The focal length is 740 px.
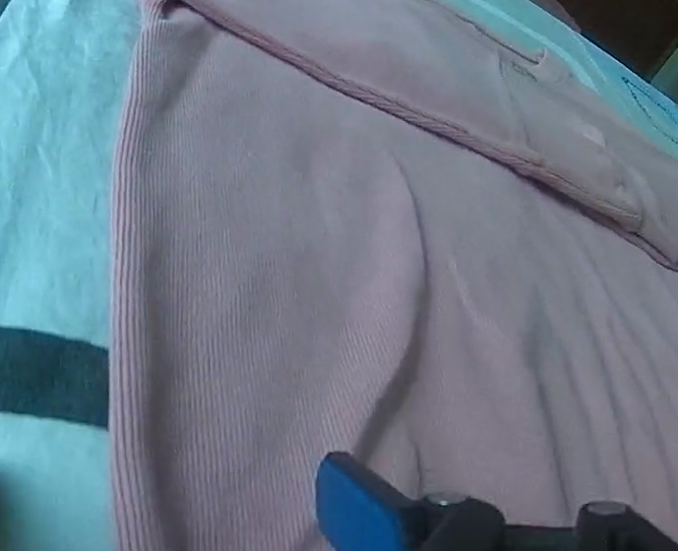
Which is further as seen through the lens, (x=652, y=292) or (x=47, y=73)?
(x=652, y=292)

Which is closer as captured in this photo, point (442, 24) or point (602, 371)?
point (602, 371)

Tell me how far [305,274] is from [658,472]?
176mm

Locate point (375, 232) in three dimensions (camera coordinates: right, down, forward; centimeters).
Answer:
(1.3, -1.5, 26.6)

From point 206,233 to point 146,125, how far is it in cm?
4.8

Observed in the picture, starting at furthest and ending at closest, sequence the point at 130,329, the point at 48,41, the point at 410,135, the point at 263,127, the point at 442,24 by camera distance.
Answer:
the point at 442,24, the point at 410,135, the point at 263,127, the point at 48,41, the point at 130,329

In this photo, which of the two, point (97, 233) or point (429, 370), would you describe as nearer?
point (97, 233)

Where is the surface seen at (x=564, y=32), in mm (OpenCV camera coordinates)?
(264, -265, 768)

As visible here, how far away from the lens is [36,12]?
0.248 meters

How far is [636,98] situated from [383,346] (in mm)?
664

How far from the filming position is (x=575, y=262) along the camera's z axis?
0.360 metres

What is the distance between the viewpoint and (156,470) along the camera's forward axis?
150 mm

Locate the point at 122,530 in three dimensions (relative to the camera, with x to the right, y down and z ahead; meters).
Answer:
(-0.042, 0.052, 0.136)

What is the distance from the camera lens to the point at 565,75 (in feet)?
1.981

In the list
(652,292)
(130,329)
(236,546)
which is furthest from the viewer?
(652,292)

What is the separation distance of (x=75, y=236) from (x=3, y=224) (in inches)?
0.78

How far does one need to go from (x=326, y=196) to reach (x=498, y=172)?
0.148 m

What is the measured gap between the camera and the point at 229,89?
27.9 centimetres

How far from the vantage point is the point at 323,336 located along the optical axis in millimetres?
212

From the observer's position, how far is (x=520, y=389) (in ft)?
0.829

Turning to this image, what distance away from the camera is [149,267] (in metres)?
0.189

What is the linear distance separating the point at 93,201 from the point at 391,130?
0.572 ft

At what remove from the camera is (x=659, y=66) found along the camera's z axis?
3.560 metres
